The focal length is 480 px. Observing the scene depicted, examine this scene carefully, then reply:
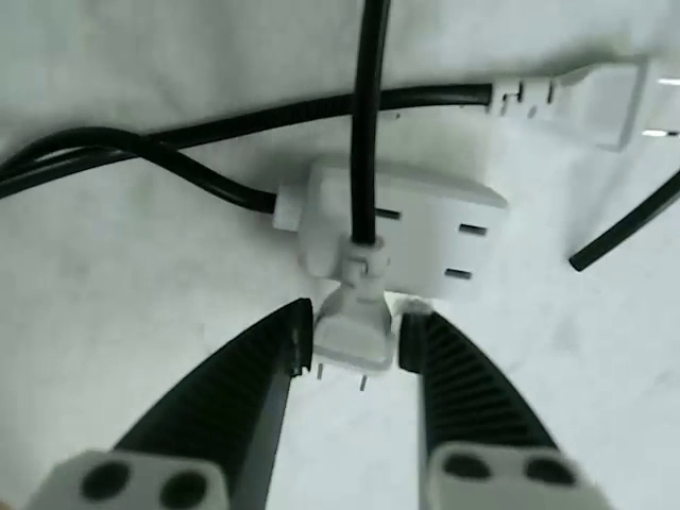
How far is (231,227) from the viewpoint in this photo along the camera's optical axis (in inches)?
5.14

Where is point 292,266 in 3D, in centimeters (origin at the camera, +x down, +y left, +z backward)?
(0.5, 1.2, -13.7)

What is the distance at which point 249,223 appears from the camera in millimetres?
131

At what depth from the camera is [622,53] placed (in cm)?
12.8

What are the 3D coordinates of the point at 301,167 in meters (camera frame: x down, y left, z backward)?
(-0.021, 0.009, -0.127)

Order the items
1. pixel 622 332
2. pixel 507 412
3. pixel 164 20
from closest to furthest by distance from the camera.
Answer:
pixel 507 412
pixel 164 20
pixel 622 332

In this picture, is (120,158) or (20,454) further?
(20,454)

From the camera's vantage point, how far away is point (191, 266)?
133 mm

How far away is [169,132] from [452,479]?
3.85 inches

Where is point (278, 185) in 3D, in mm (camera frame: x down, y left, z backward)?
(-17, 15, -127)

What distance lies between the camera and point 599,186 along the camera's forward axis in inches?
5.56

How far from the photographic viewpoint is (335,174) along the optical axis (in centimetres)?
11.5

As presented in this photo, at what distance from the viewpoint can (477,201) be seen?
0.119 metres

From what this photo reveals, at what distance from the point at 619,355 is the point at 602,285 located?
29 millimetres

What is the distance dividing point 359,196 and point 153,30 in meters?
0.061

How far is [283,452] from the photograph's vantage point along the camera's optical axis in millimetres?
159

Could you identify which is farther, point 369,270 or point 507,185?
point 507,185

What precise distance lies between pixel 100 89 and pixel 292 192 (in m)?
0.051

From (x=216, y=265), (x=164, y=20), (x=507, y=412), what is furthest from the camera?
(x=216, y=265)

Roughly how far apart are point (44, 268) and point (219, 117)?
0.201 ft

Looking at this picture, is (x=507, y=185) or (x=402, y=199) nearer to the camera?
(x=402, y=199)

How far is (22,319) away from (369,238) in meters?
0.097

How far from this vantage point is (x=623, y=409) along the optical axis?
0.570 ft
